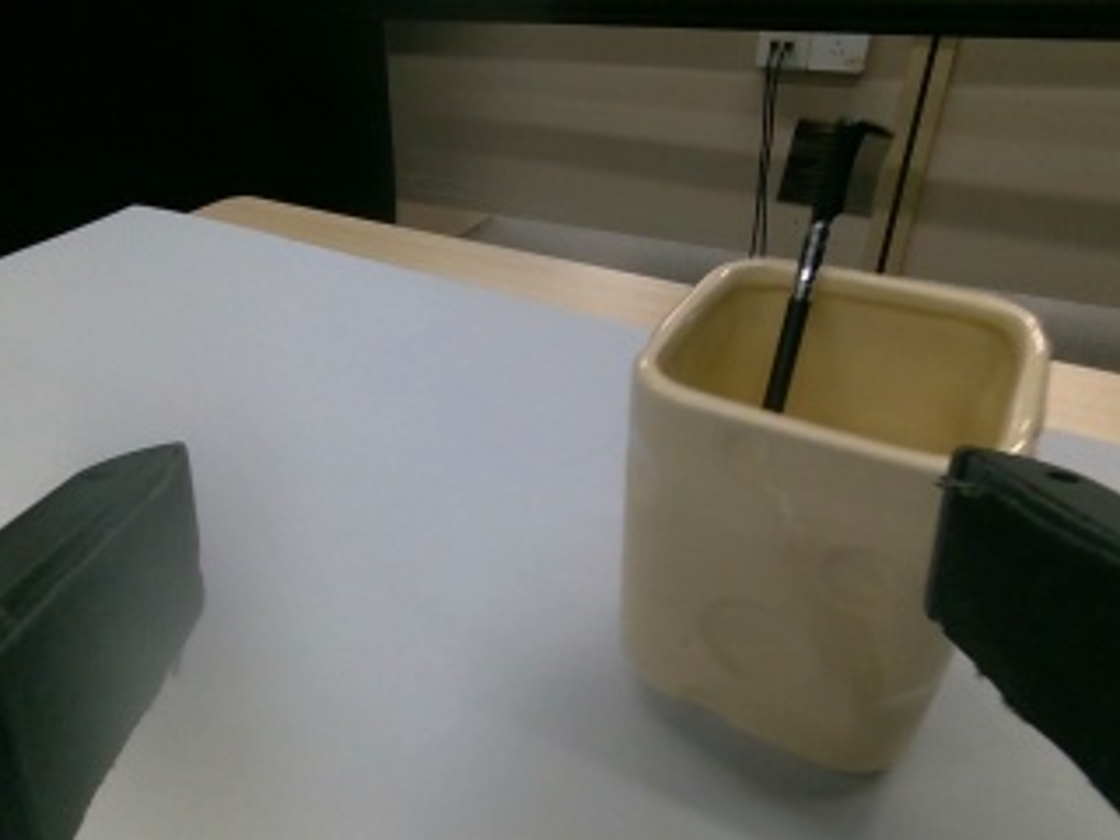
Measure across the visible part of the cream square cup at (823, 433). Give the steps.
Actual size ≈ 12.5 cm
Edges: (713, 710), (885, 278)
Size in pixels = √((885 - 713)² + (710 - 278)²) = 465 px
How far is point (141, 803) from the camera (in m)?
0.209
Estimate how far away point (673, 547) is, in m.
0.184
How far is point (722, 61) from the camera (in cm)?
129.6
